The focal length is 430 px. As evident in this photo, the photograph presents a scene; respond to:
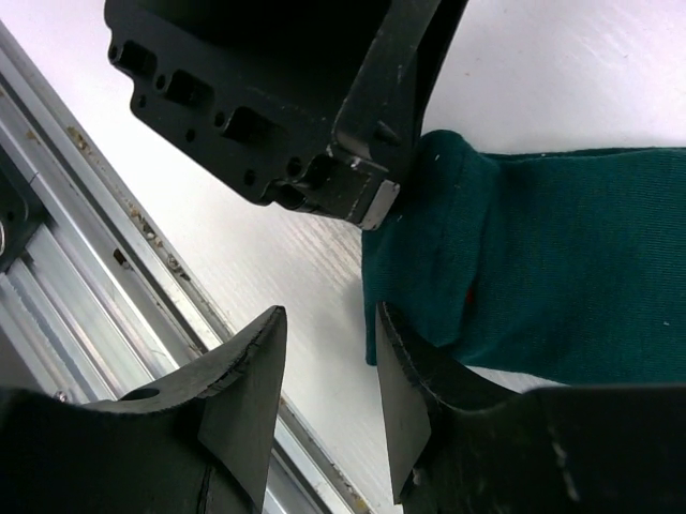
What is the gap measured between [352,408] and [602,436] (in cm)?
16.8

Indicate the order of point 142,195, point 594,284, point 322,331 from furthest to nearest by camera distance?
1. point 142,195
2. point 322,331
3. point 594,284

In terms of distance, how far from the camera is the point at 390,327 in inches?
4.71

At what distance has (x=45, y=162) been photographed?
9.45 inches

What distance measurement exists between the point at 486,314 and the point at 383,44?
11.7 centimetres

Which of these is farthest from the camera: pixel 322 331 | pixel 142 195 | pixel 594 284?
pixel 142 195

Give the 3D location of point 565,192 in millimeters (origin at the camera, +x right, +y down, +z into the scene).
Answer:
(77, -24, 147)

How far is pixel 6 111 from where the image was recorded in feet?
0.81

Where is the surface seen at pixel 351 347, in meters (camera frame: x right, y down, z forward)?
(0.003, 0.039, 0.189)

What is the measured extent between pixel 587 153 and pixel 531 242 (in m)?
0.04

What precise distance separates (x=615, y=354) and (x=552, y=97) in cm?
9.5

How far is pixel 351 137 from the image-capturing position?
0.220 ft

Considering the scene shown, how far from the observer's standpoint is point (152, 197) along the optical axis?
0.717 ft

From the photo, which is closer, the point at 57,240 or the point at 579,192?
the point at 579,192

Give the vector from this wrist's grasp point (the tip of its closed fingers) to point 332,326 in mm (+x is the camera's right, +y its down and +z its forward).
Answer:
(0, 10, 42)

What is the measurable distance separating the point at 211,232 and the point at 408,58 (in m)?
0.16

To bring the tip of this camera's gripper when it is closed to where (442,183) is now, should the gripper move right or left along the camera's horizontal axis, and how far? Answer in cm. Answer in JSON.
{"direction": "right", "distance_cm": 4.0}

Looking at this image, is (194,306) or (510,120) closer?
(510,120)

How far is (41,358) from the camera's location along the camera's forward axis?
0.25 metres

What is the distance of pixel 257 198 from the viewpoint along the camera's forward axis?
7.9cm

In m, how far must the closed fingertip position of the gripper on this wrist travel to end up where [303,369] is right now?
0.06

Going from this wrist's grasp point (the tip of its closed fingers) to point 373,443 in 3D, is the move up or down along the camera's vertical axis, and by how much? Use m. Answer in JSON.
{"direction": "down", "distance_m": 0.062}

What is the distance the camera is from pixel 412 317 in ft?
0.53

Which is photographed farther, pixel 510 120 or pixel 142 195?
pixel 142 195

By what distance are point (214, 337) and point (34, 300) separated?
122mm

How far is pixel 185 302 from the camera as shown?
8.51 inches

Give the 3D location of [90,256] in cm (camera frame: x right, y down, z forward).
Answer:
(-14.0, -0.2, 23.1)
